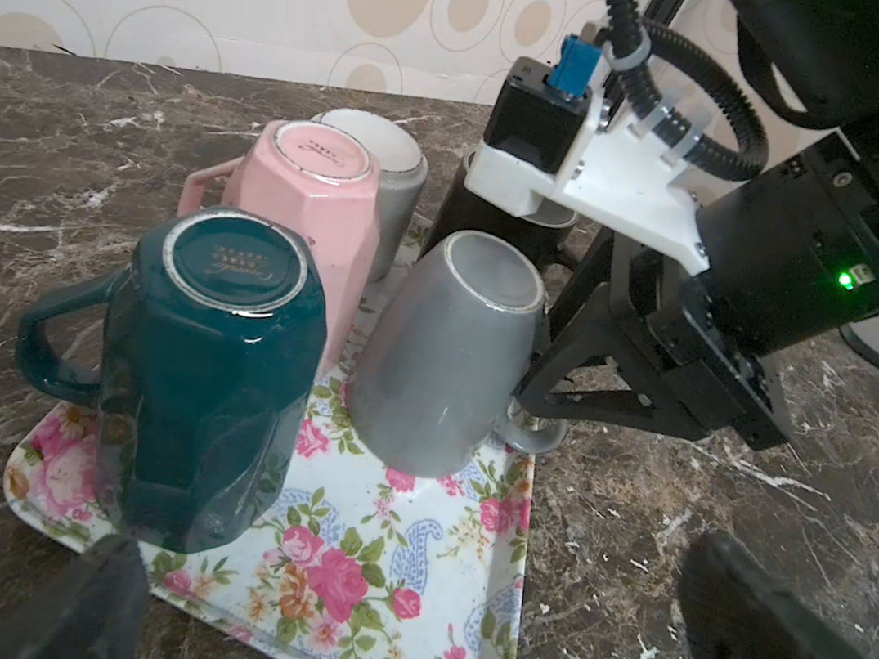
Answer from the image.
- In an upside-down mirrored copy of this picture, flipped only top to bottom, which half holds the pink mug at [306, 179]: left or right?
= left
- To slip past the pink mug at [306, 179] without contact, should the gripper travel along the right or left part of the frame?
= right
- Working up from the photo's lower edge, would the pink mug at [306, 179] be met later than the teal mug at [213, 329]?
= yes
- Would pulling the teal mug at [213, 329] to the left bring it closer to the centre of the photo?
= no
- When handing tools across in bottom-to-top image order, which of the teal mug at [213, 329] or the pink mug at [306, 179] passes over first?
= the teal mug
